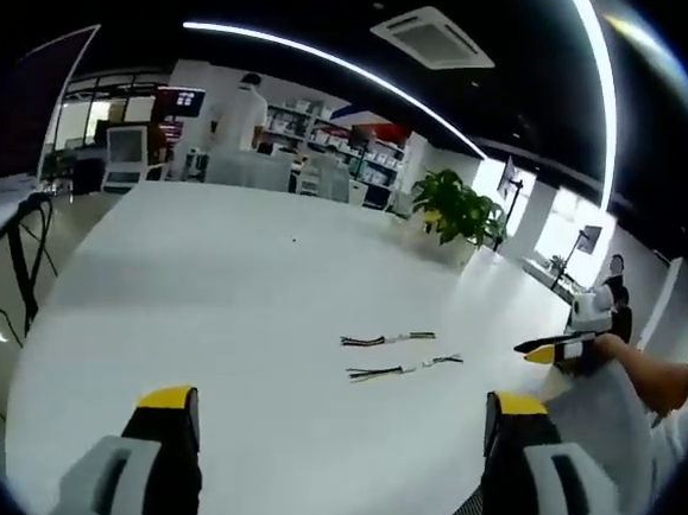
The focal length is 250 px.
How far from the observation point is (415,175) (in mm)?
6494

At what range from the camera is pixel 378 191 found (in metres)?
6.323

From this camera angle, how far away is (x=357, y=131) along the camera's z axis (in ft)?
12.952

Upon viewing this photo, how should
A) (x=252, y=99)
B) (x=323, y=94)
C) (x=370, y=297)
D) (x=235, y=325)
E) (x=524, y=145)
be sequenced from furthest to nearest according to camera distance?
1. (x=323, y=94)
2. (x=524, y=145)
3. (x=252, y=99)
4. (x=370, y=297)
5. (x=235, y=325)

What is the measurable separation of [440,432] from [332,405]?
0.132 meters

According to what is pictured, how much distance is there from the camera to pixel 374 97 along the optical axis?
5067 millimetres

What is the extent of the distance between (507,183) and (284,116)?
454.7 centimetres

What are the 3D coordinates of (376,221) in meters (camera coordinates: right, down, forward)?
(0.151, -0.173, 1.178)

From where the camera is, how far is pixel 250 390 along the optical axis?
0.701 ft

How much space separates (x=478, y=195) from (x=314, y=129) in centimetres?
518.9

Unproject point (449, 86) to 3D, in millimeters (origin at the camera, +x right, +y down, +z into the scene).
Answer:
(1667, -2794, 3067)

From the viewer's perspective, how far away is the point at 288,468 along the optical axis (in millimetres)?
150

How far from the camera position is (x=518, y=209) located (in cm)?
463.7

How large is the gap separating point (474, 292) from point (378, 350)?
0.507 meters

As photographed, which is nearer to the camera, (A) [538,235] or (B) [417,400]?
(B) [417,400]

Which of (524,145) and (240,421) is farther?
(524,145)

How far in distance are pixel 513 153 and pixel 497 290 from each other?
229.03 inches

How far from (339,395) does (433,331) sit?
245 mm

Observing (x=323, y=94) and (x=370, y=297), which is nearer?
(x=370, y=297)

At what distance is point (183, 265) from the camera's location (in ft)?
1.205

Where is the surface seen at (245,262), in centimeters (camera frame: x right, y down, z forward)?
(-18.4, 0.8, 44.3)

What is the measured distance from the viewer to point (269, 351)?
0.272m

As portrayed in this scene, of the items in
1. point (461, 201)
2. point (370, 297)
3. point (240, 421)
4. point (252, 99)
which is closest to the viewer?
point (240, 421)
